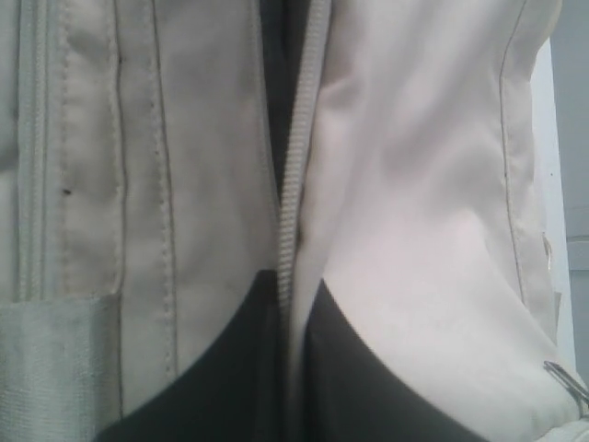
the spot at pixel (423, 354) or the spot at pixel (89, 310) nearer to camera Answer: Should be the spot at pixel (89, 310).
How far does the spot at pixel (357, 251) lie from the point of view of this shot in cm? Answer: About 21.6 cm.
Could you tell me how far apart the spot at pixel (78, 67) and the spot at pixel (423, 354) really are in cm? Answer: approx 18.7 cm
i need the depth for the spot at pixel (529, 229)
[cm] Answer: That's 30.8 cm.
